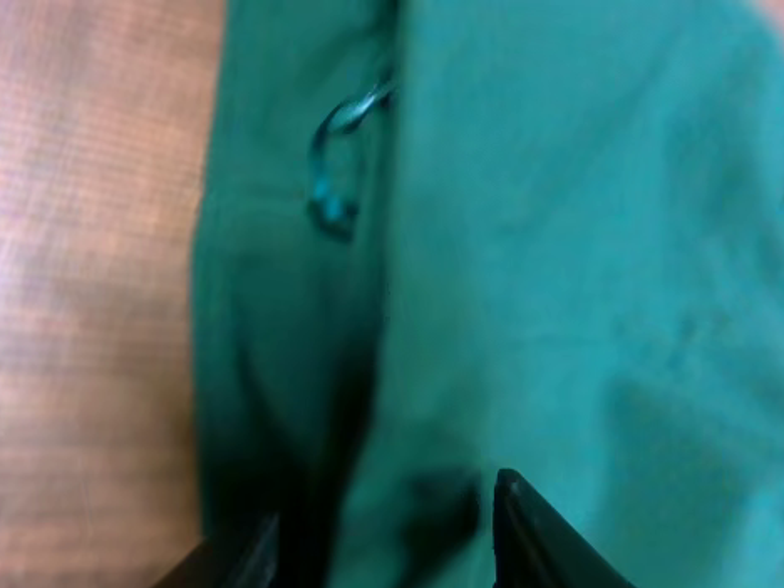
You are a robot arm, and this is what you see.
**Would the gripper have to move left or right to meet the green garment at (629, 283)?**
Right for the green garment at (629, 283).

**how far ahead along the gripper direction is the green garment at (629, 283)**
7.1 cm in the pointing direction.

